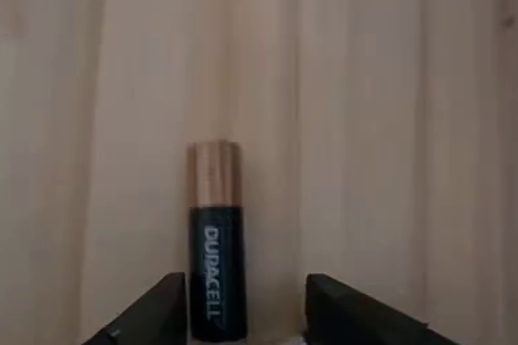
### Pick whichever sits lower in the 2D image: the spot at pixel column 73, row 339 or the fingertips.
the spot at pixel column 73, row 339

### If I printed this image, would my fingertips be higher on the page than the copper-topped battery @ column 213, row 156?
no

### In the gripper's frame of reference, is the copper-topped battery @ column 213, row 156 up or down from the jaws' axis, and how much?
up 0.032 m

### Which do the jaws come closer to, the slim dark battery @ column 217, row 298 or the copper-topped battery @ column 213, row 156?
the slim dark battery

